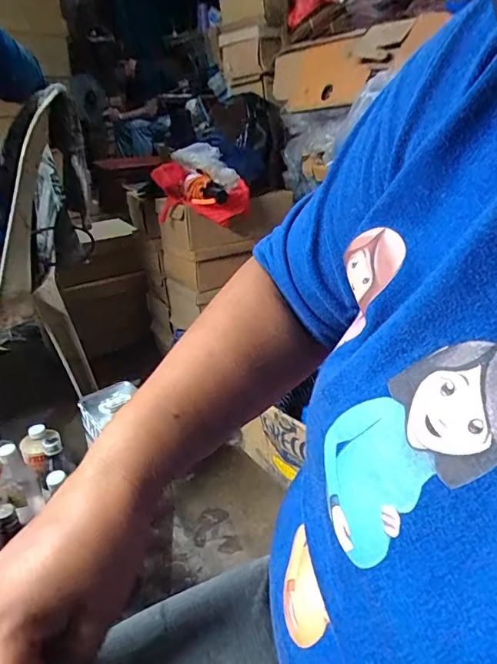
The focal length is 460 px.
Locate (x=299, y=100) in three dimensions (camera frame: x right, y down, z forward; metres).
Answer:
(0.119, -0.536, 1.072)

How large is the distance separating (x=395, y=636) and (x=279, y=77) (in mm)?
1187

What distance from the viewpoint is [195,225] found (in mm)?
1060

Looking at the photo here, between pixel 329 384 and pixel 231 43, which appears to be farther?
pixel 231 43

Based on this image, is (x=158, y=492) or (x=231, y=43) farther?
(x=231, y=43)

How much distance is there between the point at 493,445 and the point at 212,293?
3.322ft

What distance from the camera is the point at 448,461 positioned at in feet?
0.494

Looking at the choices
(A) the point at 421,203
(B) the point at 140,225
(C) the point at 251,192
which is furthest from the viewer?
(B) the point at 140,225

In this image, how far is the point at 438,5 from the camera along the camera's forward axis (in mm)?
800

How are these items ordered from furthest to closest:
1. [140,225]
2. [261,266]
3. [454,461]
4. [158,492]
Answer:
[140,225]
[261,266]
[158,492]
[454,461]

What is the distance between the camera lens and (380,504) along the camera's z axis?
0.160m

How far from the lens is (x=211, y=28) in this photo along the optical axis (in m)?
2.493

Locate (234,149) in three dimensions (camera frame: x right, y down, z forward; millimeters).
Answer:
(-36, -463, 1172)

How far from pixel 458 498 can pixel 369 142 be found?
173 millimetres

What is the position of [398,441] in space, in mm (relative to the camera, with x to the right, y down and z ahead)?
(53, 39, 163)

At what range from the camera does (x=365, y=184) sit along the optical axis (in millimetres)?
237

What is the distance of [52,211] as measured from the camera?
92.7cm

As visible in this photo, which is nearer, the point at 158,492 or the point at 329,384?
the point at 329,384

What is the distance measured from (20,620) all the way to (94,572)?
0.037 m

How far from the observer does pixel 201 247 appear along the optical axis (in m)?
1.098

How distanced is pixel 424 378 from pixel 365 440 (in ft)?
0.102

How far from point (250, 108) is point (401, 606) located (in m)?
1.237

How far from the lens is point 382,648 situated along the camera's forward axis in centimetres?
14.8
